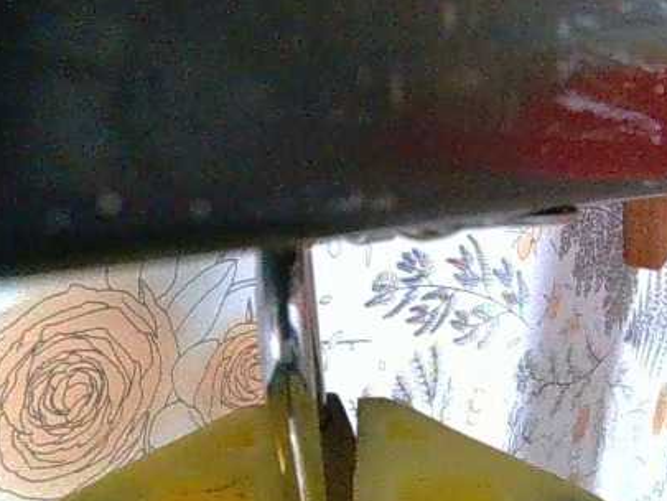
1. For this image, determine the depth of the spot at pixel (127, 299). Roughly is fine.
About 12 centimetres.
2. Camera distance of the spot at pixel (437, 384)? Roughly is fine.
About 21 centimetres.
3. What's the distance from my viewpoint to the spot at pixel (552, 351)? Roughly is fine.
About 29 centimetres.
